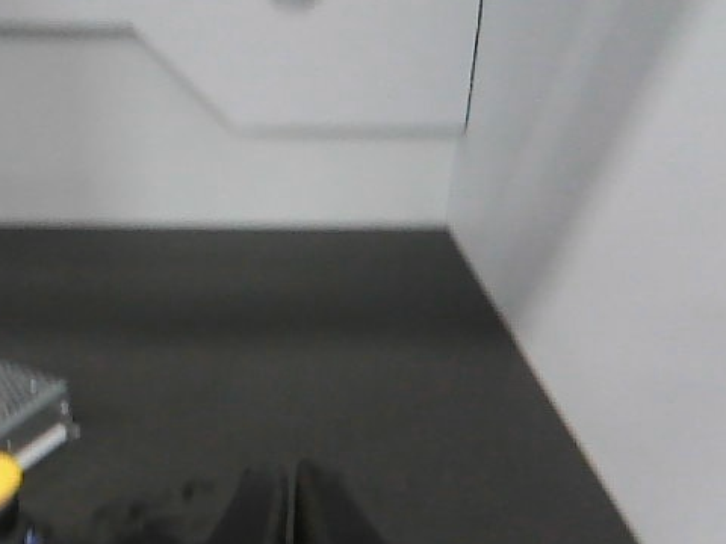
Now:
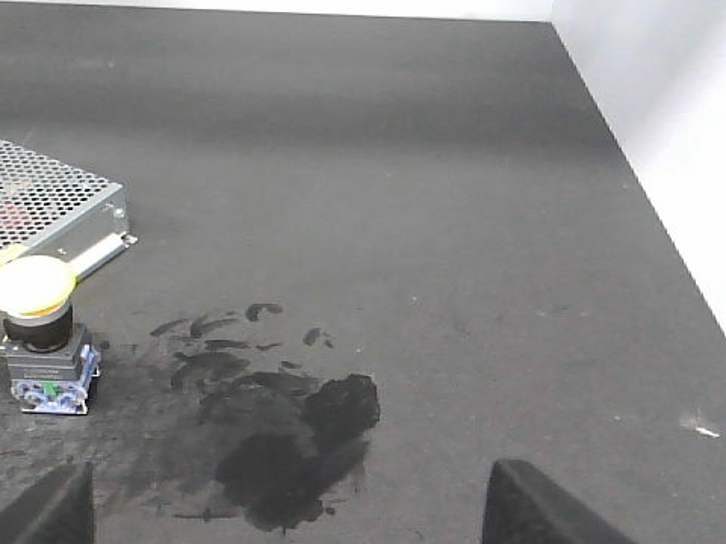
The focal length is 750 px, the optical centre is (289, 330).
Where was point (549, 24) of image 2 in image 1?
[445, 233]
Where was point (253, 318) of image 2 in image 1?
[186, 498]
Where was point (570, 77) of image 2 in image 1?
[462, 273]
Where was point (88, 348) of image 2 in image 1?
[32, 535]
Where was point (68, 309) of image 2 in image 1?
[14, 500]
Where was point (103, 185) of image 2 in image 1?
[49, 383]
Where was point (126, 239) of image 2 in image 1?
[69, 431]
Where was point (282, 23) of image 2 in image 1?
[213, 235]
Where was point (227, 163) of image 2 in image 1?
[164, 359]
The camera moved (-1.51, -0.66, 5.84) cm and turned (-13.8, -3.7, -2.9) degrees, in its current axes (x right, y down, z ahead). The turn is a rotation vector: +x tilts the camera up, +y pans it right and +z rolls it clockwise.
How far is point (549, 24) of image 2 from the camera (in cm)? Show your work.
In image 1: (445, 233)
Lens distortion: small
Without the rotation = (445, 233) rotated by (13.8, 3.7, 2.9) degrees = (518, 46)
Shift in x = 518 − 549 = -31 px
Pixels from centre = 518 − 289 = 229 px
Depth = (focal length × move right − pixels from centre × move ahead) ÷ shift = (750 × (-1.51) − 229 × 5.84) ÷ (-31) = (-1132.5 − 1337.36) ÷ (-31) = -2469.86 ÷ (-31) = 79.7 cm
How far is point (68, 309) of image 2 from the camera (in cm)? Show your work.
In image 1: (14, 500)
Lens distortion: small
Without the rotation = (14, 500) rotated by (13.8, 3.7, 2.9) degrees = (70, 303)
Shift in y = 303 − 309 = -6 px, too small to triangulate
Depth by eye ≈ 34.9 cm
